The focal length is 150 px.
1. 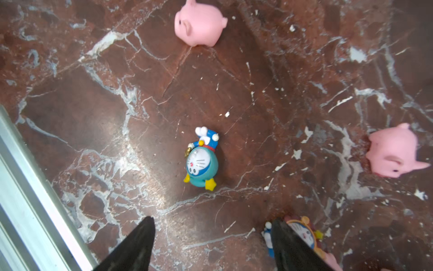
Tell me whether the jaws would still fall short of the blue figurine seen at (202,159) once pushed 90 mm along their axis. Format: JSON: {"value": false}
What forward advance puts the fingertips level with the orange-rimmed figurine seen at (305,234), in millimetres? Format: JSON {"value_mm": 20}
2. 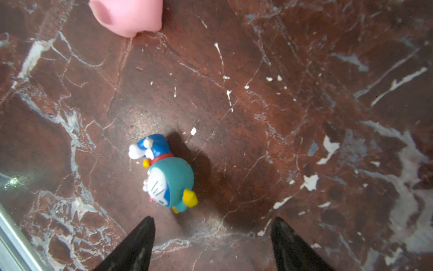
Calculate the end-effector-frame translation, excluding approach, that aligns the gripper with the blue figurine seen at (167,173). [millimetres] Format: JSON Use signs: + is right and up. {"right_mm": -23, "up_mm": 32}
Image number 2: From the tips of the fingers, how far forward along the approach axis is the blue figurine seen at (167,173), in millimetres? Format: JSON {"value_mm": 6}
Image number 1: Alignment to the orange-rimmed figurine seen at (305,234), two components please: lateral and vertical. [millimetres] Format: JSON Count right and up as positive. {"right_mm": 83, "up_mm": -43}
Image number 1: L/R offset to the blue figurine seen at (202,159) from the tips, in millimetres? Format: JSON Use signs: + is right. {"right_mm": -6}
